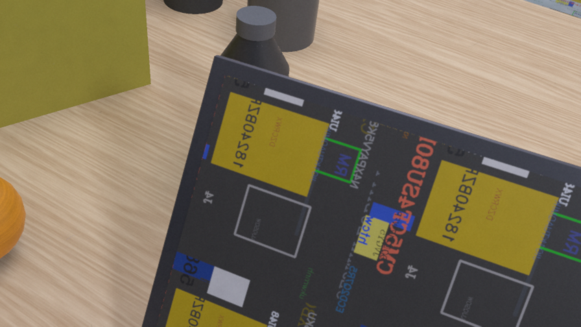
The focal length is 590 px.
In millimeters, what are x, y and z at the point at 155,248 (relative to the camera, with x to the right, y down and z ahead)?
(-103, 65, 449)

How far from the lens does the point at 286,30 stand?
2.177ft

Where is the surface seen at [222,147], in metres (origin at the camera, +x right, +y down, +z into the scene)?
(-0.037, -0.009, 0.318)

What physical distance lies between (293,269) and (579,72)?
1.838 feet

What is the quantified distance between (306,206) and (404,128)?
0.065 metres

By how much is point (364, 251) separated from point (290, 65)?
0.393 meters

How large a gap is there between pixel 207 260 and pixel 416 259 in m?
0.115

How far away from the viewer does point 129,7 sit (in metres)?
0.541

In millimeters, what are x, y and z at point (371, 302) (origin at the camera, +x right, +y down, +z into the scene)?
(42, 72, 305)

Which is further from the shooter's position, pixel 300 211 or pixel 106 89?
pixel 106 89

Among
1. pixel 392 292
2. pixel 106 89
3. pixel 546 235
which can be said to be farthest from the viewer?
pixel 106 89

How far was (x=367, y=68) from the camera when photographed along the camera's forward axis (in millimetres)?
674

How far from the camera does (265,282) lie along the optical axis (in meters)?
0.319

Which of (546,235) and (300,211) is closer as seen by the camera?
(546,235)

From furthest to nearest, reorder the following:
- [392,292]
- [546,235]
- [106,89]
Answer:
1. [106,89]
2. [392,292]
3. [546,235]

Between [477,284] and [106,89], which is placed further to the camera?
[106,89]

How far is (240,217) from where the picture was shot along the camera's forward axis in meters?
0.319

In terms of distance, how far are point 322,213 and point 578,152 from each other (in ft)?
1.313

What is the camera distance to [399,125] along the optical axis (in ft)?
0.961

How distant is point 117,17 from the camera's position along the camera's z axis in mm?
539

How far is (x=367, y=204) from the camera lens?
30.0cm

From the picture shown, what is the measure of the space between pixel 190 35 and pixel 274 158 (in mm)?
421

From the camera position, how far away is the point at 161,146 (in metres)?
0.537
